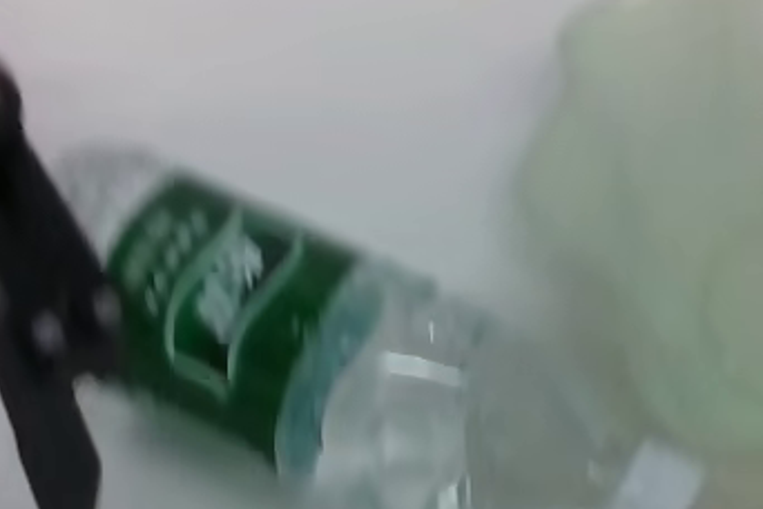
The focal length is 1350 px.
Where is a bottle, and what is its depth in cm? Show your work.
Pixel: (387, 396)
Edges: (304, 494), (404, 272)
Span in pixels = √((404 − 304)² + (494 − 272)²) = 243 px
Physical span ≈ 6.0 cm
Depth = focal length × physical span / span in pixels = 1350 × 6.0 / 243 = 33.3 cm
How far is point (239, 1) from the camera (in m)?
0.473
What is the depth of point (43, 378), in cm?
22.6
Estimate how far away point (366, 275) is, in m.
0.329
